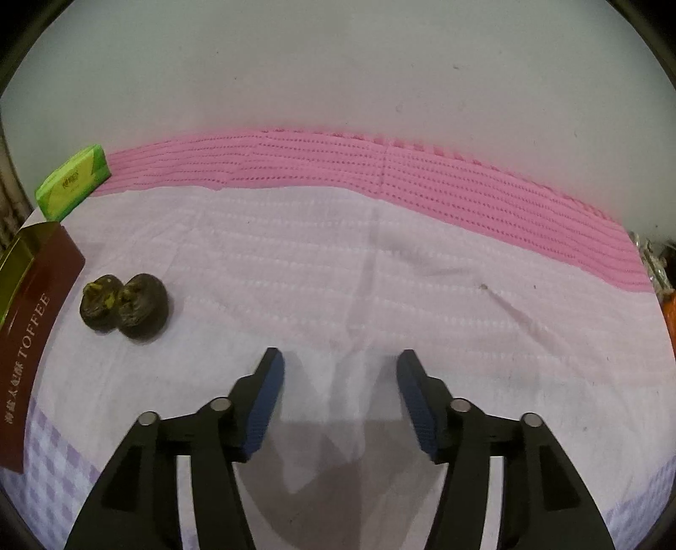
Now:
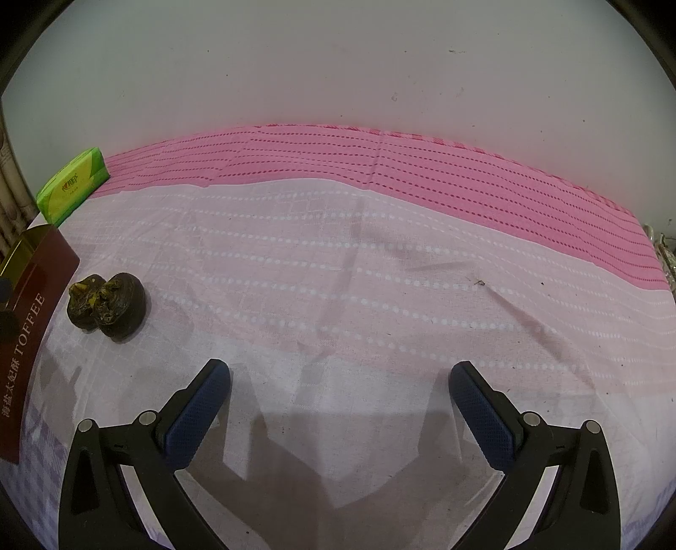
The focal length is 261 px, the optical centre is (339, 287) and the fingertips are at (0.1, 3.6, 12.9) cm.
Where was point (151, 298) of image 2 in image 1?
[174, 299]
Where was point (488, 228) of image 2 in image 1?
[487, 237]
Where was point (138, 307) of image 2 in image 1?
[162, 308]
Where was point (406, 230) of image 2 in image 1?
[417, 238]
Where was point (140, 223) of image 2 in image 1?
[152, 223]
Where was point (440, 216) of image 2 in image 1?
[445, 226]
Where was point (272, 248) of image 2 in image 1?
[294, 252]
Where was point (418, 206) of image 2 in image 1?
[424, 215]
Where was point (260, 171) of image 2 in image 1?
[273, 176]
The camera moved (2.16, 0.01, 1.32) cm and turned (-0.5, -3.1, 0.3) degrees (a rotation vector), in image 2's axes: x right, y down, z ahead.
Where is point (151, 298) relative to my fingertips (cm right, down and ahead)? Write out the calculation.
Same point in image 1: (174, 299)
Lens distortion: too large to triangulate
Depth by eye: about 13.5 cm
Right of the camera: about -11.9 cm
Down from the camera: about 0.7 cm
From the fingertips = (right, down, depth) - fingertips = (-11.9, 0.7, 13.5) - (0.1, 3.6, 12.9) = (-12.0, -2.9, 0.6) cm
Between the fingers? no
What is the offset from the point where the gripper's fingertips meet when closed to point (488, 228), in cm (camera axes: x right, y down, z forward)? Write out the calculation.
Same point in image 1: (487, 237)
Lens distortion: too large to triangulate
Depth by eye: about 17.4 cm
Right of the camera: about 11.5 cm
Down from the camera: about -4.5 cm
From the fingertips = (right, down, depth) - fingertips = (11.5, -4.5, 17.4) - (0.1, 3.6, 12.9) = (11.4, -8.1, 4.5) cm
Between the fingers? no
